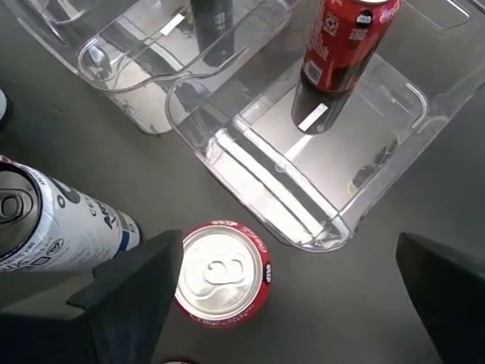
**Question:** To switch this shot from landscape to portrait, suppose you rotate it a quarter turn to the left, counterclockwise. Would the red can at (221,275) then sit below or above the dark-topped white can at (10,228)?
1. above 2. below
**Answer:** 1.

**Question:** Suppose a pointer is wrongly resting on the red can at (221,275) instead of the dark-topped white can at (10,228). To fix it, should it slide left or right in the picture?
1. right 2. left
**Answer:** 2.

